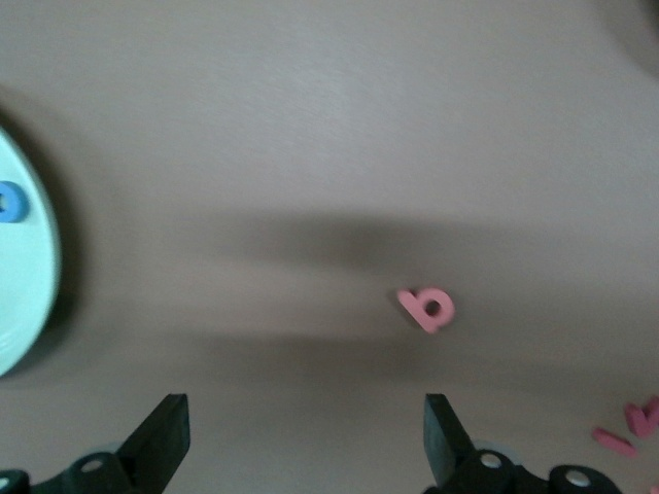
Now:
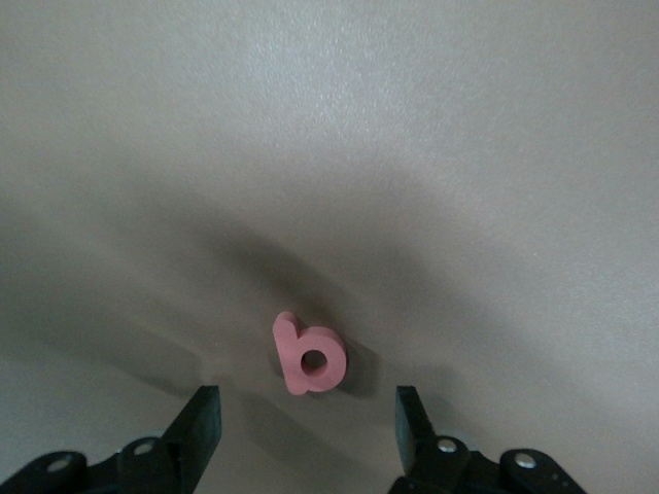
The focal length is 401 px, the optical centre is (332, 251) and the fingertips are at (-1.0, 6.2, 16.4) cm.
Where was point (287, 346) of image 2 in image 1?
[412, 305]
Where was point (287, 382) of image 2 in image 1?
[421, 324]
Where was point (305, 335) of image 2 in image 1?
[421, 294]
